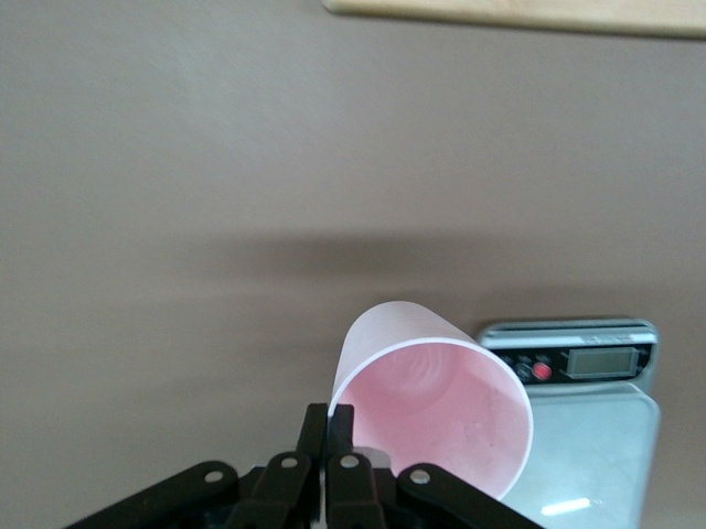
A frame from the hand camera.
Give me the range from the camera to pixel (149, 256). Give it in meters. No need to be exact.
0.28
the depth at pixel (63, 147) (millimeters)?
259
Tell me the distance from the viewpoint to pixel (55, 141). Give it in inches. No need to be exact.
10
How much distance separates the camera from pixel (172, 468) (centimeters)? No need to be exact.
32
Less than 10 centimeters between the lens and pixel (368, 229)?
No.
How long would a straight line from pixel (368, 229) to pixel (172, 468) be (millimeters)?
232
